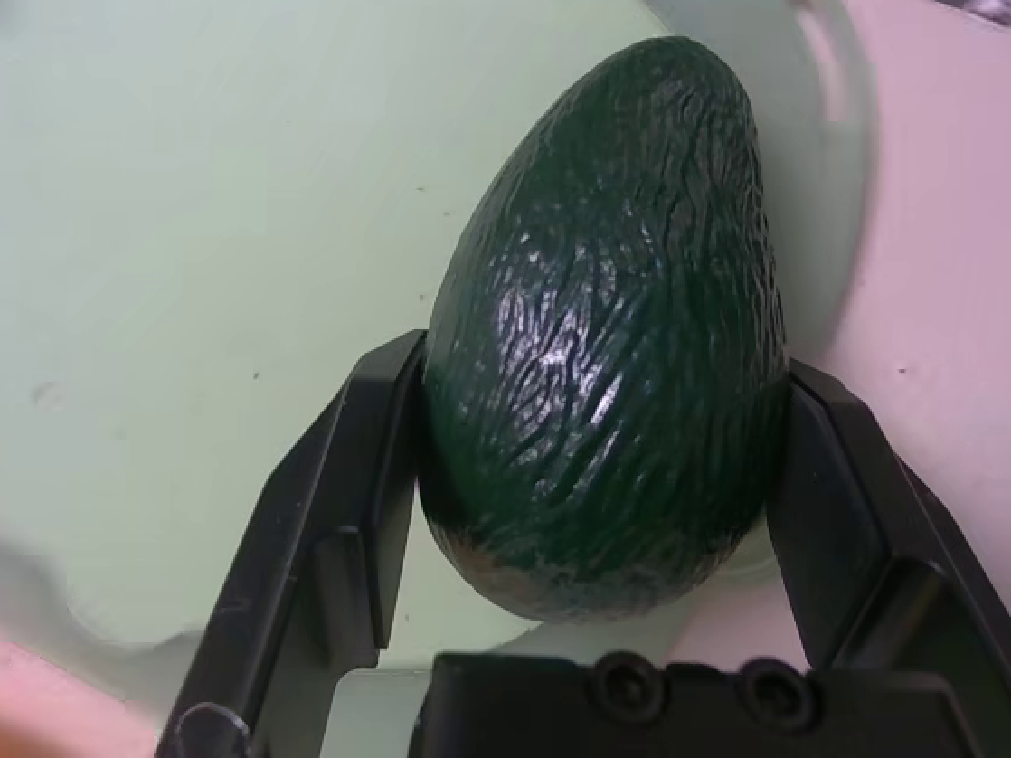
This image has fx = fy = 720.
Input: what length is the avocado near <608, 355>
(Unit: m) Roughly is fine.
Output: It comes to about 0.09 m.
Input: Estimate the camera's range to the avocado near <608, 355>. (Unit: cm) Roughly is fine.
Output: Around 9 cm.
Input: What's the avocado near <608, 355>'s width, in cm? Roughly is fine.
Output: Somewhere near 5 cm.
